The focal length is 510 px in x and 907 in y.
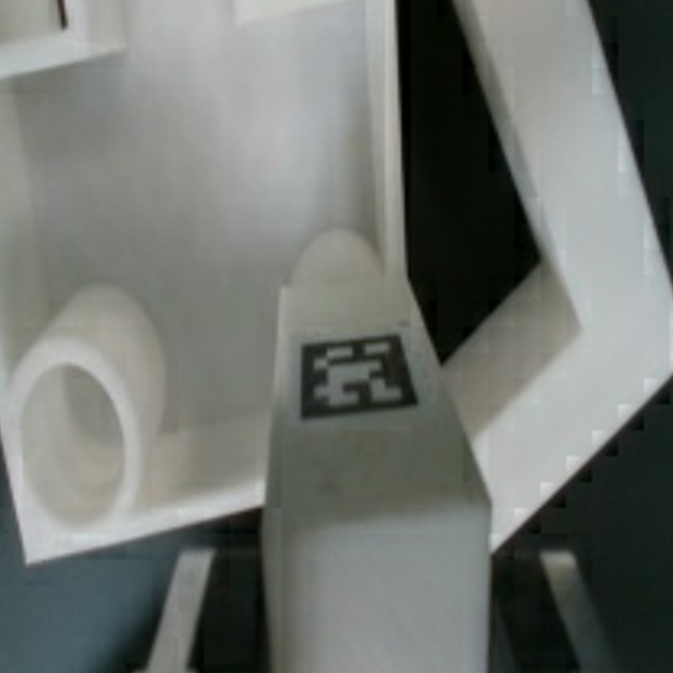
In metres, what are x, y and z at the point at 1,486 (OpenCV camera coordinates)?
(-0.115, 0.029, 0.176)

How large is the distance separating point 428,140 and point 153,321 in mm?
89

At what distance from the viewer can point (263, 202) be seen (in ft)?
0.49

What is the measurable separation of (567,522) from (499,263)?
0.196ft

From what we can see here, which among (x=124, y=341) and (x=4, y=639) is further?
(x=4, y=639)

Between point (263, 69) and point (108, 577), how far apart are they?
11.6 centimetres

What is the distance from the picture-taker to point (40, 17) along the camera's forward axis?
0.13 metres

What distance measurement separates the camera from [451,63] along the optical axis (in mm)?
143

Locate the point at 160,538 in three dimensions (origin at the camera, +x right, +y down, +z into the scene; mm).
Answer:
(-61, 40, 180)

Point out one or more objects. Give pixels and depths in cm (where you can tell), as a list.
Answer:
- post (360, 451)
- seat block (198, 273): 15.6 cm

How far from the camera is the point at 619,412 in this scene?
0.13m

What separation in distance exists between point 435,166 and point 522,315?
35 mm

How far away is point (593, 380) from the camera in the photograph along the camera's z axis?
0.422 ft

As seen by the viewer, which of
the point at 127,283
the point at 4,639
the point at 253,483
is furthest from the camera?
the point at 4,639

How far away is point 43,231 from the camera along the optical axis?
6.00 inches

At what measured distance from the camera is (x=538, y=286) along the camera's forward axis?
5.82 inches

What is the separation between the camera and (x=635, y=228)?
12.0 centimetres

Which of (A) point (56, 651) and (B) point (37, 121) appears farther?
(A) point (56, 651)
